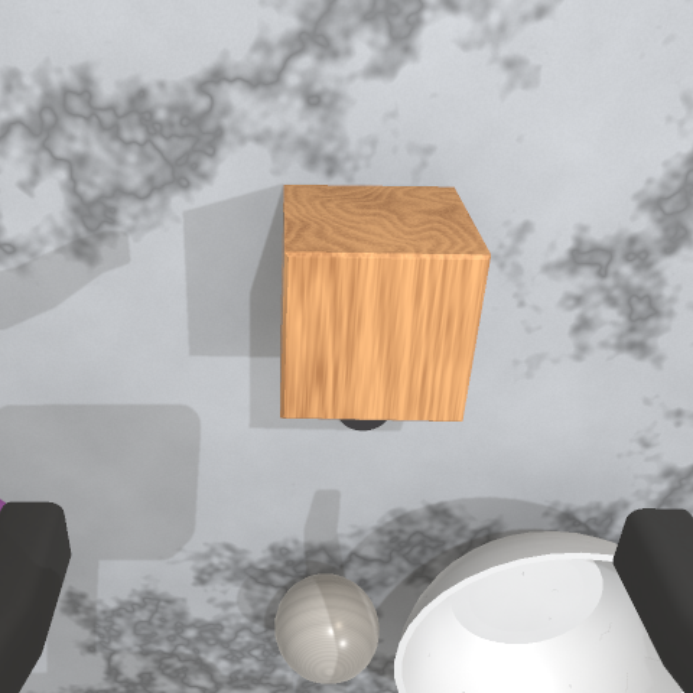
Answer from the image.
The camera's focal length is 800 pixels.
Relative to the end effector, the bowl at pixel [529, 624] falls on the right.
Looking through the camera, the block is about 0.213 m away.
Relative to my fingers, the block is on my right.
Projected onto the approach axis, the distance from the fingertips to the ball comes to 0.128 m.
The distance from the fingertips to the spot at pixel [667, 260] is 0.207 m.
For the TCP to aim directly at the spot at pixel [228, 568], the required in-plane correction is 0.026 m left and 0.182 m down.
The TCP must translate sideways to align with the spot at pixel [547, 461], by 0.099 m right.
